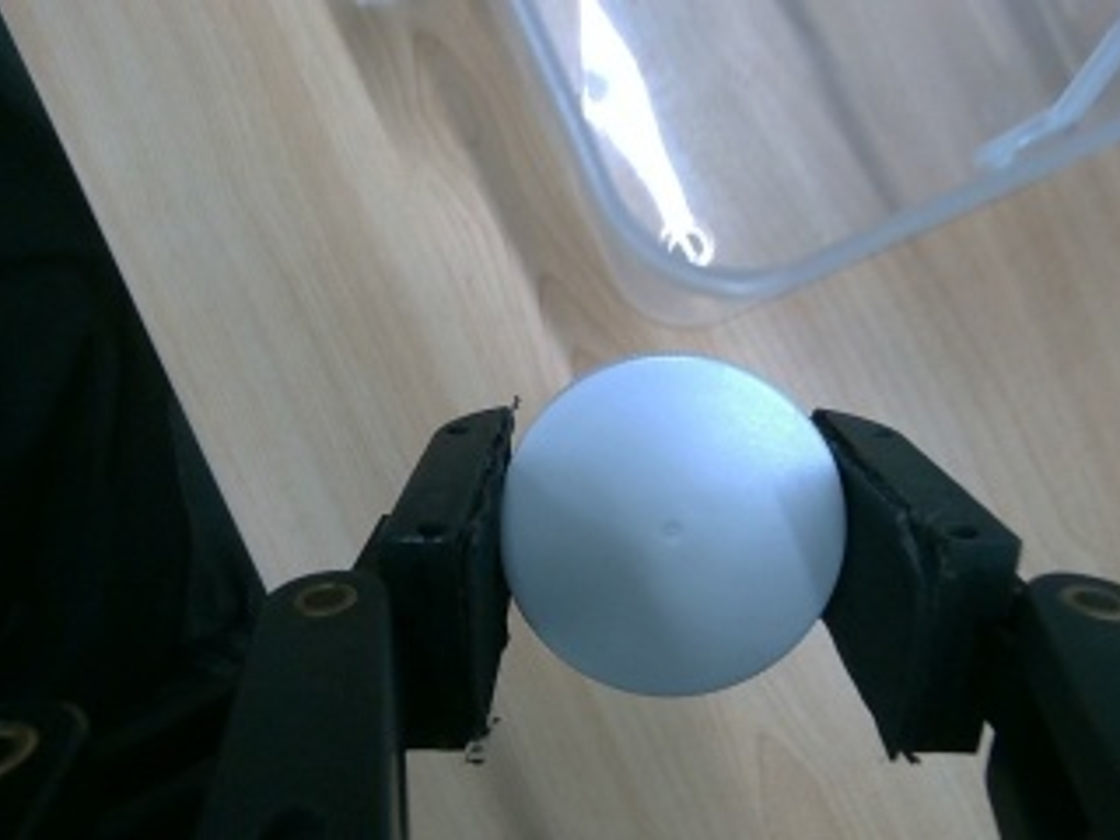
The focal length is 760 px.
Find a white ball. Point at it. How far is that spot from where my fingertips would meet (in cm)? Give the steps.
Where the fingertips would meet: at (653, 463), depth ≈ 11.2 cm
White ball: at (673, 516), depth ≈ 8.2 cm
Forward = object depth − fingertip depth = 8.2 − 11.2 = -3.0 cm
Right of the fingertips ≈ 0.0 cm
Down from the fingertips ≈ 0.4 cm
Distance = √(forward² + right² + down²) = √((-3.0)² + 0.0² + 0.4²) = 3.0 cm
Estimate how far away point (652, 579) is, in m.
0.081
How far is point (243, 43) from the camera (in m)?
0.267
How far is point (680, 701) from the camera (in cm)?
26.1
